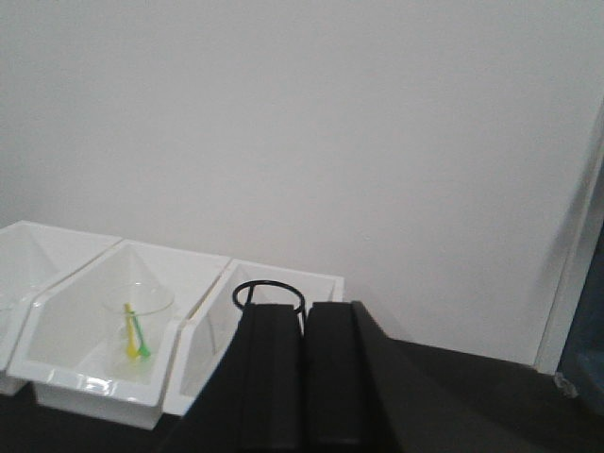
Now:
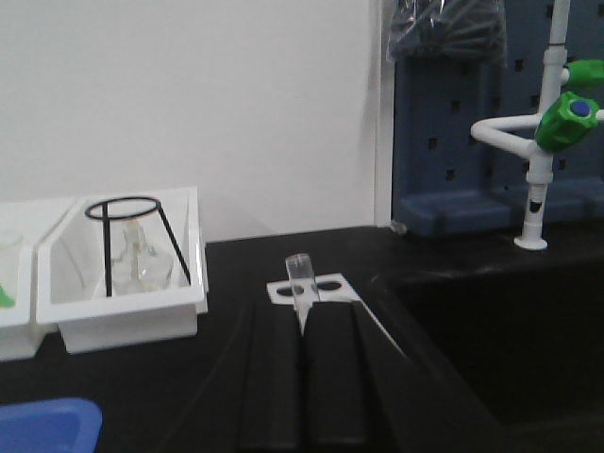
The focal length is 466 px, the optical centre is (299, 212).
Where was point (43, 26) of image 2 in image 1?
[244, 93]
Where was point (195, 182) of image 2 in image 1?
[344, 266]
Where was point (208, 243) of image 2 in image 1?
hidden
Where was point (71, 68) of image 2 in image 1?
[257, 135]
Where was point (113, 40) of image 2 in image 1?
[303, 115]
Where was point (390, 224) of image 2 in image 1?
[554, 374]
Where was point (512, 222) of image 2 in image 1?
out of view
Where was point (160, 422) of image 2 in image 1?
out of view
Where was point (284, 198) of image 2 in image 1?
[434, 307]
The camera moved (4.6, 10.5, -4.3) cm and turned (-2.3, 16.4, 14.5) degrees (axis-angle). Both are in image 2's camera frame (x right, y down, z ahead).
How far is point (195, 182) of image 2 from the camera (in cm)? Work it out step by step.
Same point in image 1: (344, 266)
Lens distortion: small
Corrected for the turn = (344, 266) rotated by (2.3, -16.4, -14.5) degrees = (221, 252)
Shift in y = 252 - 182 = 70 px
Pixels from centre = 252 - 212 = 40 px
Depth = (focal length · move down - pixels from centre · move ahead) / shift = (466 · 10.5 - 40 · (-4.3)) / 70 = (4893 - (-172)) / 70 = 5065 / 70 = 72.4 cm
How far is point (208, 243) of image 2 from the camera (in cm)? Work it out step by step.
Same point in image 1: hidden, so can't triangulate
Depth ≈ 75.5 cm
